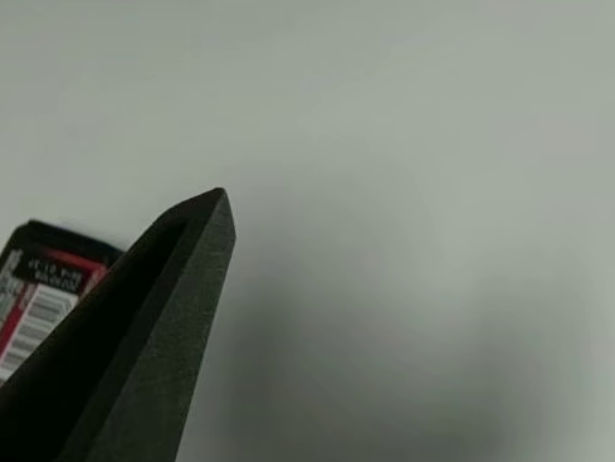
Please verify whether the lens is less than 70cm from the spot at column 355, row 79. Yes or no? Answer: yes
Please verify whether the lens is less than 16cm from the spot at column 419, row 27. Yes or no? Answer: no
Please verify whether the lens is less than 60cm from the spot at column 30, row 293. Yes or no? Answer: yes
Please verify whether the lens is less than 70cm from the spot at column 404, row 290. Yes or no? Answer: yes
Please verify whether the lens is less than 5cm from the spot at column 174, row 278. Yes or no? Answer: no
Please verify whether the lens is less than 72cm from the spot at column 8, row 97. Yes or no? Answer: yes
